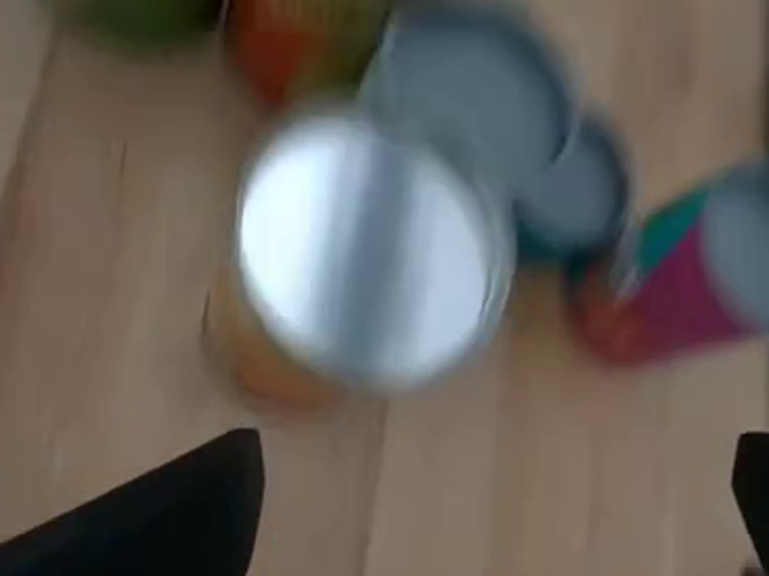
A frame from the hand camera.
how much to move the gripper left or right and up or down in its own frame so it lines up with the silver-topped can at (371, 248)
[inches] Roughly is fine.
1 inch to the left and 1 inch up.
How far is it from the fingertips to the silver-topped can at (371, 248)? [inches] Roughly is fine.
3 inches.
